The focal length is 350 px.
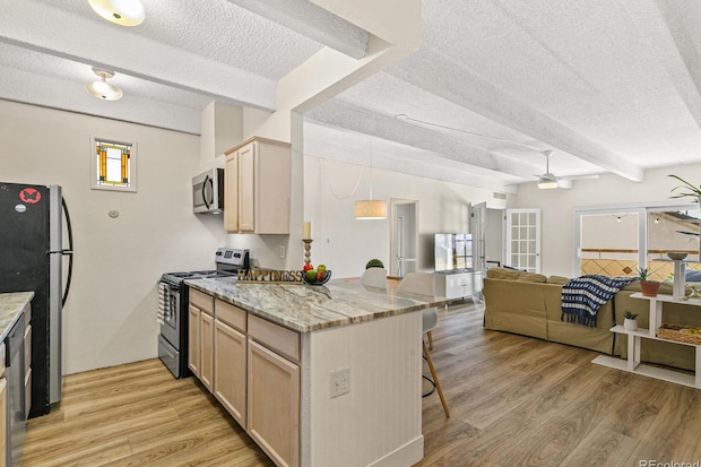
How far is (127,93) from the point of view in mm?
3446

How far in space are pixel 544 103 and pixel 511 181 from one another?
532 cm

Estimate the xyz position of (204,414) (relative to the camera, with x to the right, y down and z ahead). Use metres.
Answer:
(-1.06, 1.31, 2.55)

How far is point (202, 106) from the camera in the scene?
151 inches

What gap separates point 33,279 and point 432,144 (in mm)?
4341

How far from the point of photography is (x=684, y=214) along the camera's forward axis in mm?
6679

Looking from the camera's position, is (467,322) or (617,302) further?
(467,322)

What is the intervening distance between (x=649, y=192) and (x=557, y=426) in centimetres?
666

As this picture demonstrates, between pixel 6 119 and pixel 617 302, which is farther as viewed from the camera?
pixel 617 302

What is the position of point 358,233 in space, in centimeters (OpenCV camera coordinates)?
(14, 0, 570)

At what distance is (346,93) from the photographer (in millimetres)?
3465

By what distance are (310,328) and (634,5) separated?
2548 mm

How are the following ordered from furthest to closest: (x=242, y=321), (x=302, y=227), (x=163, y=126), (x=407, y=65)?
(x=163, y=126)
(x=302, y=227)
(x=407, y=65)
(x=242, y=321)

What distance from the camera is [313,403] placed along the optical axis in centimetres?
162

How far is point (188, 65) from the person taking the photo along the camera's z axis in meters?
2.64

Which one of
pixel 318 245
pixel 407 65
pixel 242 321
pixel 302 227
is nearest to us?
pixel 242 321

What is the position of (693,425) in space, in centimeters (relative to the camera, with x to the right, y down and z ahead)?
(235, 131, 241)

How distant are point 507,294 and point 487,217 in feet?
15.8

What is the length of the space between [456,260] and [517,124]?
389 centimetres

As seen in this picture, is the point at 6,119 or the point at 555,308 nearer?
the point at 6,119

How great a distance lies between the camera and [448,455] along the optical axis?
82.2 inches

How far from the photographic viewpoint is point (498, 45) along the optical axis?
2.47m

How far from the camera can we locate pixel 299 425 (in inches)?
65.5
